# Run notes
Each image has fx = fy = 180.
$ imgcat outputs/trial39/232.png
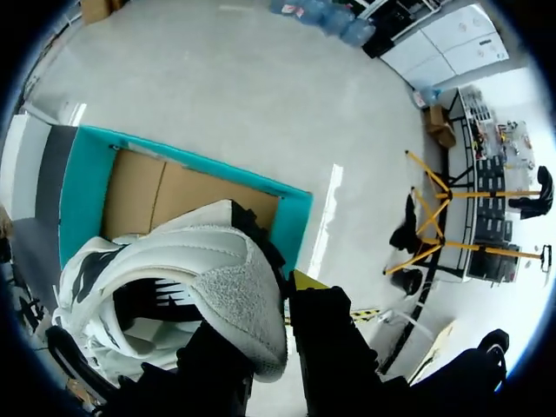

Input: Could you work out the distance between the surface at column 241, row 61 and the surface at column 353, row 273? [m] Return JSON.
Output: {"value_m": 1.96}
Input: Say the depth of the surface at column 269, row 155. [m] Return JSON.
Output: {"value_m": 1.18}
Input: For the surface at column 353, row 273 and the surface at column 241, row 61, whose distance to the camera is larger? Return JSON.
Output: {"value": "surface at column 353, row 273"}
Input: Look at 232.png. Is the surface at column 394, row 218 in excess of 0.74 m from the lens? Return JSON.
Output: {"value": true}
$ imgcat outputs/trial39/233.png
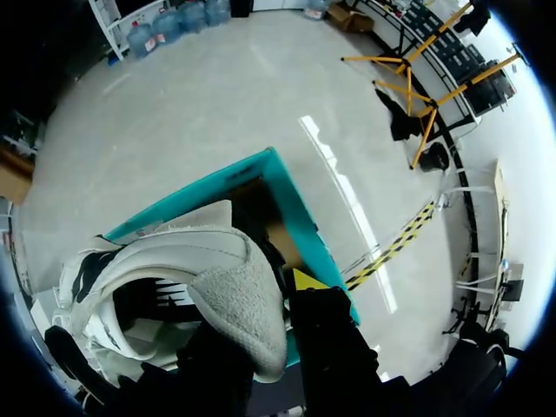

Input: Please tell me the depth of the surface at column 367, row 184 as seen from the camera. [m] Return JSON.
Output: {"value_m": 1.29}
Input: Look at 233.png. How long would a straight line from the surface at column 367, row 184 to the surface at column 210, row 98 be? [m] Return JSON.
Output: {"value_m": 1.35}
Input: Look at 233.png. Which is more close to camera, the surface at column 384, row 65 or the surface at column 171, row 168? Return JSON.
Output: {"value": "surface at column 171, row 168"}
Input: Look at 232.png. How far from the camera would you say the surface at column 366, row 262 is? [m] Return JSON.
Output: {"value_m": 1.44}
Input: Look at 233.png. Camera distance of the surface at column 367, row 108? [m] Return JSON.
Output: {"value_m": 1.36}
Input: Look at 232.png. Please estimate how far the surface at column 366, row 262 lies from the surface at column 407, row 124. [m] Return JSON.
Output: {"value_m": 1.64}
